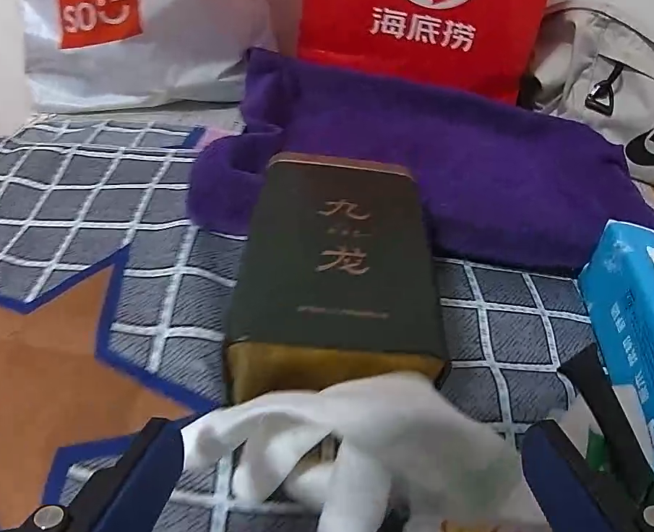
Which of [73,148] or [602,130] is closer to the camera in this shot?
[73,148]

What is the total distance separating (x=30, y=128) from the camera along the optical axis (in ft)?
1.079

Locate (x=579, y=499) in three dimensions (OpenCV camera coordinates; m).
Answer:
(0.051, 0.047, 0.070)

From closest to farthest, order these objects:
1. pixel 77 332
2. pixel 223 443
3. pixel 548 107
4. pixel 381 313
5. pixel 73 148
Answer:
pixel 223 443
pixel 381 313
pixel 77 332
pixel 73 148
pixel 548 107

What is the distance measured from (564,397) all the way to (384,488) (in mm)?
134

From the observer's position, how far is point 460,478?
0.397 feet

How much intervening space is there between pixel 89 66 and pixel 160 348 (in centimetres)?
27.9

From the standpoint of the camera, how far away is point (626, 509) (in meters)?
0.061

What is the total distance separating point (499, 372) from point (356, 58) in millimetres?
320

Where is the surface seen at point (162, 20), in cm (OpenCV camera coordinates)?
(-13.0, -19.4, 29.5)

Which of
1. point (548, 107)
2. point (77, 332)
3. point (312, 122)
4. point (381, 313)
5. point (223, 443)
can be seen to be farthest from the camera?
point (548, 107)

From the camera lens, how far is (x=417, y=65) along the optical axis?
1.286ft

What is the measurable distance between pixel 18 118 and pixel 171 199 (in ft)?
1.626

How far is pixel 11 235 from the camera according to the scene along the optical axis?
24.4cm

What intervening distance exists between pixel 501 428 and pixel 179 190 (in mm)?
244

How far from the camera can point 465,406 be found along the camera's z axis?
0.197 metres

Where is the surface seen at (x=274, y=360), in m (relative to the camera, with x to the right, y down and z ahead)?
(-0.018, 0.031, 0.145)

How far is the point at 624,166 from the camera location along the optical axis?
13.87 inches

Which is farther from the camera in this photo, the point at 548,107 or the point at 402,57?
the point at 548,107

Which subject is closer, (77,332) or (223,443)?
(223,443)

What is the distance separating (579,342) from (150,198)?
0.289 meters

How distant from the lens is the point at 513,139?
39.9 cm

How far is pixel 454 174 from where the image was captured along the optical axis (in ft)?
1.120
